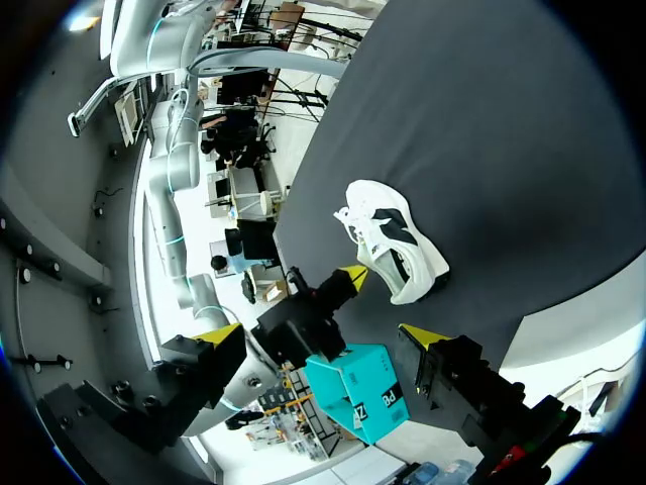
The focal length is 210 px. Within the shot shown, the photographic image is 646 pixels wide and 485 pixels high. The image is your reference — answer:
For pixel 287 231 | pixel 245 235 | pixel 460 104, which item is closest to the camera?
pixel 460 104

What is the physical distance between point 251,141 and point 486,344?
12.280ft

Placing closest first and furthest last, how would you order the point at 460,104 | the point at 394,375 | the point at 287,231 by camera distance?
the point at 460,104, the point at 394,375, the point at 287,231

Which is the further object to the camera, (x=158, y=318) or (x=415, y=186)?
(x=158, y=318)

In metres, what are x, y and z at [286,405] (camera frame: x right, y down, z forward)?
(-0.471, 2.113, 2.252)

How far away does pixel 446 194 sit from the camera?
312mm

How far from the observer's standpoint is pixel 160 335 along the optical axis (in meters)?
2.375

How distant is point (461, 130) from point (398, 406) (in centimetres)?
69.3

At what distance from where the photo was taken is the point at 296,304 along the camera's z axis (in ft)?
0.852

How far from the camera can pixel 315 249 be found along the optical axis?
803 mm

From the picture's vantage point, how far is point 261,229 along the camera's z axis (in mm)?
2195

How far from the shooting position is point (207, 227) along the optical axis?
10.981 ft

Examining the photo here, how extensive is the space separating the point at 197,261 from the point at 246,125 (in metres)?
2.492

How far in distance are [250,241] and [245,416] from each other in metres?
2.080

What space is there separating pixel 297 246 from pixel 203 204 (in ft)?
10.963

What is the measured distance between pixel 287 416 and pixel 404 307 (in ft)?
10.916

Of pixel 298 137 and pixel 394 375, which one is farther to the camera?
pixel 298 137

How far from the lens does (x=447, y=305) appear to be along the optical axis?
1.144 feet

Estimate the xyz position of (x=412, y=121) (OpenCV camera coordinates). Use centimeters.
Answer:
(17.3, -23.8, 32.7)

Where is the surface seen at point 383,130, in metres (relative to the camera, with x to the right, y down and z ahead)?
(0.133, -0.250, 0.396)

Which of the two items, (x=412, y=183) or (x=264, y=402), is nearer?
(x=412, y=183)

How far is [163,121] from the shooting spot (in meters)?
3.221

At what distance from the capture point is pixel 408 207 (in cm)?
39.0
